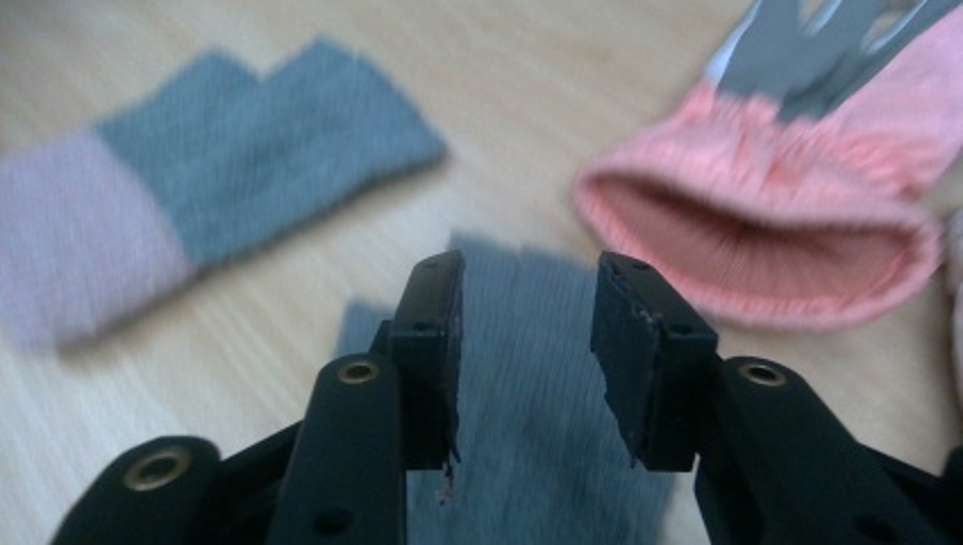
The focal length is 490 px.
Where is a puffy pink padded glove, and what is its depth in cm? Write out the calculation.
Position in the image: (752, 194)
Opposite edges: (589, 164), (948, 164)
Apparent size = 948 - 589 = 359 px
Physical size ≈ 10.9 cm
Distance from the camera = focal length · physical size / apparent size = 490 · 10.9 / 359 = 14.9 cm
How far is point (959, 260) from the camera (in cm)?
17.3
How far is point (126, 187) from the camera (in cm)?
16.7
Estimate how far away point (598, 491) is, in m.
0.14
